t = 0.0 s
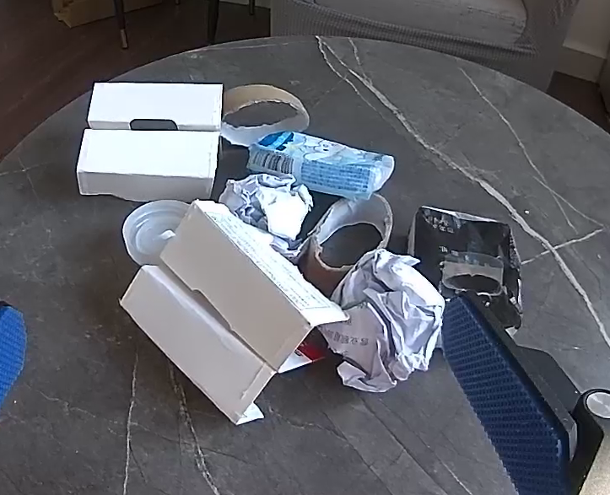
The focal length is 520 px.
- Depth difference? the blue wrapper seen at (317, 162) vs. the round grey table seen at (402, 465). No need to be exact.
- Roughly 7 cm.
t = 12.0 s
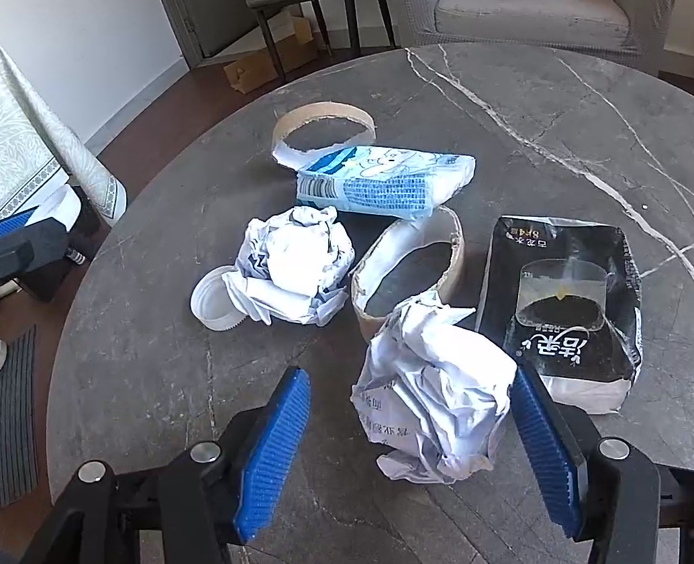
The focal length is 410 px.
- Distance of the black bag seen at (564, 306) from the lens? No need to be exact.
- Roughly 12 cm.
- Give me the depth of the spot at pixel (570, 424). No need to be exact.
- Roughly 8 cm.
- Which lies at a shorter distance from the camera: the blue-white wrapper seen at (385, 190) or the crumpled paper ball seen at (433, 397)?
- The crumpled paper ball.
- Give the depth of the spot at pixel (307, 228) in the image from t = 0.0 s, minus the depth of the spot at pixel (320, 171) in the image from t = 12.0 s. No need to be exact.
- 7 cm.
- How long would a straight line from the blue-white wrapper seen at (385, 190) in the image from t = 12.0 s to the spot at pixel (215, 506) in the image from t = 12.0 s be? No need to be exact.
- Roughly 13 cm.
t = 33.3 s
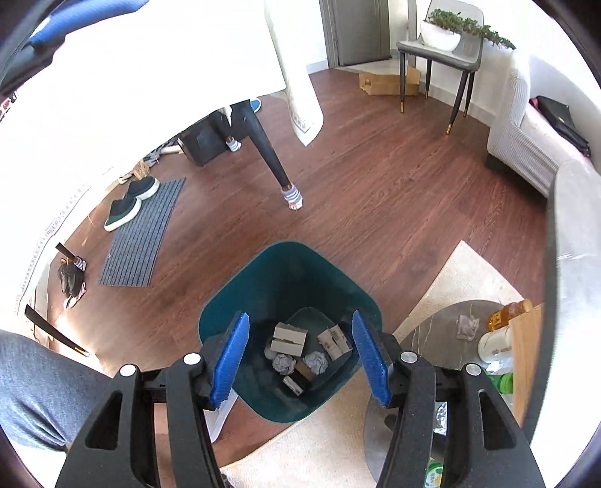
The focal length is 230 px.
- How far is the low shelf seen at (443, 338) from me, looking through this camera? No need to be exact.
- Roughly 37 cm.
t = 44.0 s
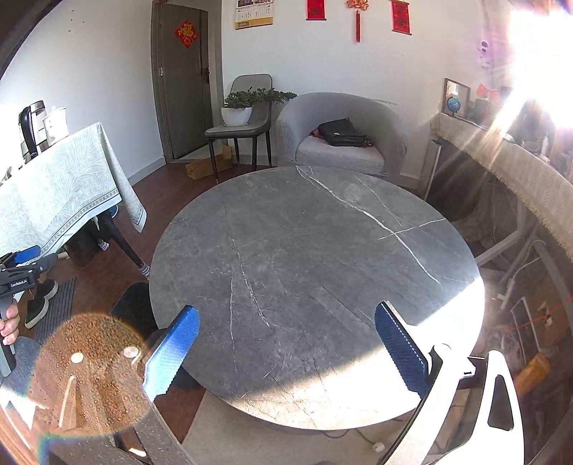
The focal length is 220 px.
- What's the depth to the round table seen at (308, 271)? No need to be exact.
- Roughly 25 cm.
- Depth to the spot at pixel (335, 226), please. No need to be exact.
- Roughly 31 cm.
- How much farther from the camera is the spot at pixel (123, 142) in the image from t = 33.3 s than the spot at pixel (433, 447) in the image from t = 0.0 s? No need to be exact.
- 6 cm.
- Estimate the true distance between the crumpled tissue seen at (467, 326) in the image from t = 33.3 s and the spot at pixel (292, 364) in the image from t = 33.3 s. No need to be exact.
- Roughly 40 cm.
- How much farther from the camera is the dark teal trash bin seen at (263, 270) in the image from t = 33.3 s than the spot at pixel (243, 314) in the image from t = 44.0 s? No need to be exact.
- 18 cm.
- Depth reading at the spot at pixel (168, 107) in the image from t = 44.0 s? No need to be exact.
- Roughly 182 cm.
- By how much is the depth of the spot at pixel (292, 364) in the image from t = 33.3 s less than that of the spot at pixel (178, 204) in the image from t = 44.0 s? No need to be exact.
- 90 cm.
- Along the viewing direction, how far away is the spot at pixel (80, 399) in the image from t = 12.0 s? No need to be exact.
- Roughly 18 cm.
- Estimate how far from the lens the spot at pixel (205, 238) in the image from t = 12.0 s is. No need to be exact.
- Roughly 23 cm.
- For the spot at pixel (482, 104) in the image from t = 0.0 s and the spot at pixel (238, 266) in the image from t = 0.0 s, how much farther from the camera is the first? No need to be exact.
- Roughly 19 cm.
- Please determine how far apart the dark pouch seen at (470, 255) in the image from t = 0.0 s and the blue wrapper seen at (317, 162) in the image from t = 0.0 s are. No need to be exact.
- Roughly 9 cm.
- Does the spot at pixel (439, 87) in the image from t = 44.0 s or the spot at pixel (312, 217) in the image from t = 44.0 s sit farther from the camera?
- The spot at pixel (439, 87) in the image from t = 44.0 s.
